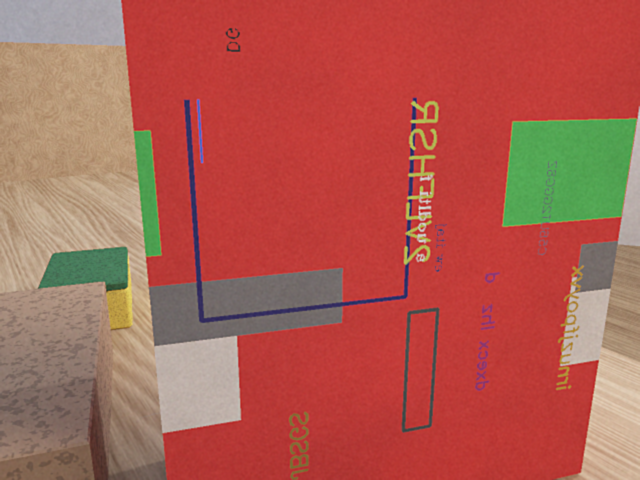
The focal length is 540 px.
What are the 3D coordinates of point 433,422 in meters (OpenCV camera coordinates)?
(0.043, 0.069, 0.207)

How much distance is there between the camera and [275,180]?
0.165 metres

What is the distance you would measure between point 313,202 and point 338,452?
9.4 centimetres

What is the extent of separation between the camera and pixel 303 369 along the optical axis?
0.185 metres

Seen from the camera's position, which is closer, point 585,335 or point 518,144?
point 518,144

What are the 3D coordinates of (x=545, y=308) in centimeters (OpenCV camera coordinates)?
(8.6, 2.6, 20.8)

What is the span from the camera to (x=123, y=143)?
3.349ft

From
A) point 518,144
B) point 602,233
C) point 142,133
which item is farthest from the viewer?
point 602,233

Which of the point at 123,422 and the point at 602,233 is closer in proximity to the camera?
the point at 602,233

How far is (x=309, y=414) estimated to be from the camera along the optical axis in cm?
19.1

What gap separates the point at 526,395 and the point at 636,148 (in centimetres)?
331.0

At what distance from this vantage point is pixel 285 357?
18.2 cm

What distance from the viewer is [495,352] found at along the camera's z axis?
20.7 cm

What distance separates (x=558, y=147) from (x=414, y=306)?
0.245 ft

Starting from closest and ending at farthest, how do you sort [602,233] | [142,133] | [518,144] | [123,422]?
[142,133]
[518,144]
[602,233]
[123,422]

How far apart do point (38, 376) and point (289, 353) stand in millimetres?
116

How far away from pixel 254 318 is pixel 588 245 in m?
0.128

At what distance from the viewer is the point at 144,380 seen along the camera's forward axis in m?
0.314

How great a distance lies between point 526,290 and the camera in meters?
0.203

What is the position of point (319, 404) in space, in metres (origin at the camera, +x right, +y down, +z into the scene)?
(0.000, 0.058, 0.191)

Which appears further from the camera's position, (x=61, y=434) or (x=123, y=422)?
(x=123, y=422)

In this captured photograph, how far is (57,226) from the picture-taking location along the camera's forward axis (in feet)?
2.116

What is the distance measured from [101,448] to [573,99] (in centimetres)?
22.2
